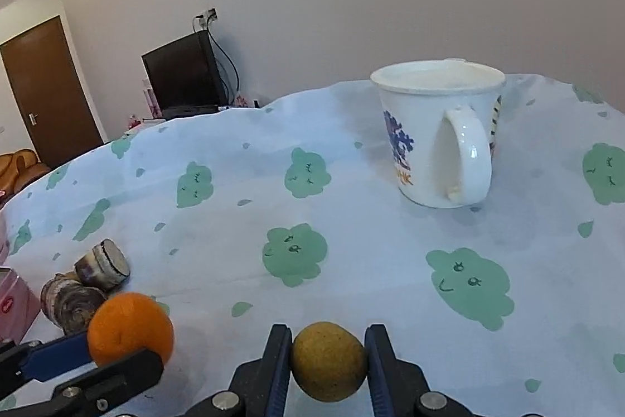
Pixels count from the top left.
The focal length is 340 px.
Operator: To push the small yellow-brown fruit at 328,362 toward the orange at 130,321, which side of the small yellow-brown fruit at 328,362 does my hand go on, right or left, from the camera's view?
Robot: right
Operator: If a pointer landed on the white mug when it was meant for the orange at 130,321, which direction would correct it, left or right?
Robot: left
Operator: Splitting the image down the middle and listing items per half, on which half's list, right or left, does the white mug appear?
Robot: right
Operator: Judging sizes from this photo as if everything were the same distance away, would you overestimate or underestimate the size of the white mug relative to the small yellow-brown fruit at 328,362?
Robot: underestimate
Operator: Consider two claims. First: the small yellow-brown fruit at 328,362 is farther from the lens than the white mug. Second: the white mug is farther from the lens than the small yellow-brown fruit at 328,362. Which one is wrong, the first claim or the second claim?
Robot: the first claim
